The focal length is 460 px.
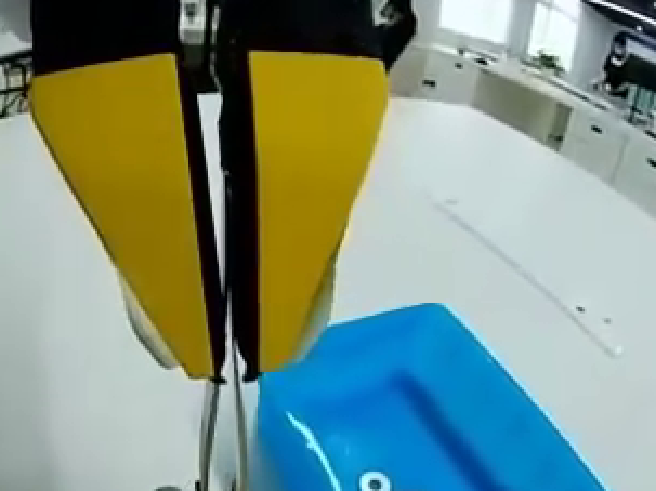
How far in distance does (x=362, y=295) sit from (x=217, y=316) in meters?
0.280

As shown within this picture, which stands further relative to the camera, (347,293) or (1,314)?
(347,293)

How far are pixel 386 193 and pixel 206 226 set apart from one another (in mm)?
462

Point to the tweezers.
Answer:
(206,442)

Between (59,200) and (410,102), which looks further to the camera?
(410,102)

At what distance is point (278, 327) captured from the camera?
67 mm

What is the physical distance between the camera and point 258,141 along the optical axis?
0.206 ft

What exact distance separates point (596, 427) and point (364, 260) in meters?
0.229

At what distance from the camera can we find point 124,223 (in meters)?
0.058

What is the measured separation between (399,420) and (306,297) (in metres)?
0.201

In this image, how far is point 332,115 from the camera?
0.215ft

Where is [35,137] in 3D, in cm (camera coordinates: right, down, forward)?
(-39.2, -16.6, 53.1)

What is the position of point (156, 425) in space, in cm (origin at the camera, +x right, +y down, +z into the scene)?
(-8.6, 9.1, 20.9)

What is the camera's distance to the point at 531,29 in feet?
17.077

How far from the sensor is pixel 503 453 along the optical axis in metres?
0.212

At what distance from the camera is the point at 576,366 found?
321 mm

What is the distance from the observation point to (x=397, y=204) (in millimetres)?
495
